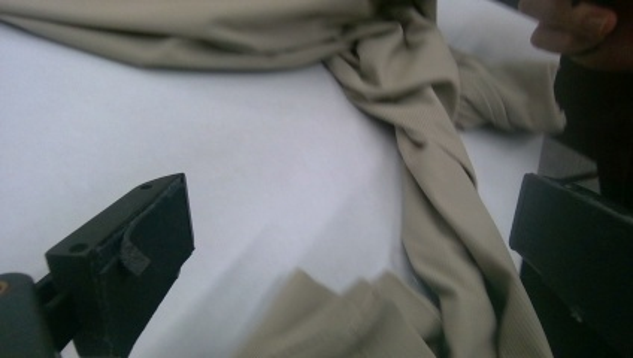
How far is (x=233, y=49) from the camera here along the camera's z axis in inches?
8.02

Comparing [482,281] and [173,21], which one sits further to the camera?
[173,21]

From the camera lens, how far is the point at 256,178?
15.9cm

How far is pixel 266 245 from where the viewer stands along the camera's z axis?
139 millimetres

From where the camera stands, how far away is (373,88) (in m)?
0.205

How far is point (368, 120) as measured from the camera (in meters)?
0.204

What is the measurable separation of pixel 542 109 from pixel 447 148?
0.089 m

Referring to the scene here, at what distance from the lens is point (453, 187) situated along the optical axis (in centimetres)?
17.2

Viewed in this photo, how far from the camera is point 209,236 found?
0.445 ft

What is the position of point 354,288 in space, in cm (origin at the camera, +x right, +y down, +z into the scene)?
(1.6, 4.6, 13.6)

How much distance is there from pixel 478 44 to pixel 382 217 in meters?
0.240

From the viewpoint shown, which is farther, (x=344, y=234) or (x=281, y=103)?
(x=281, y=103)

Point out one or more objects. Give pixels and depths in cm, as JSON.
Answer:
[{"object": "leg", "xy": [439, 224], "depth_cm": 16.3}]

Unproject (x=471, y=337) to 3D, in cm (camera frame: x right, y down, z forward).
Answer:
(6.4, 6.6, 13.4)

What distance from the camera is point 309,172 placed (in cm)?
16.8

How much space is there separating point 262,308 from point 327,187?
66mm

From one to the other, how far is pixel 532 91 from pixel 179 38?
23.3cm
